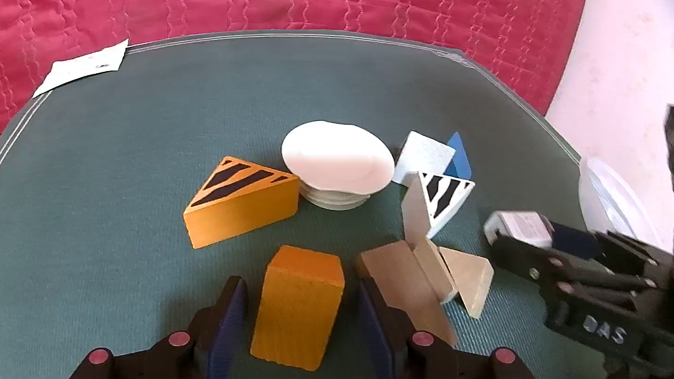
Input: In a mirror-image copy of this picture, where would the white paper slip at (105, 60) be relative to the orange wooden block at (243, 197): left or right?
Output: right
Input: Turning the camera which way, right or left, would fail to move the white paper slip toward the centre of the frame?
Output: right
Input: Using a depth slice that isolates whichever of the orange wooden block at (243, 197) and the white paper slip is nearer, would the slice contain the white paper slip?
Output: no
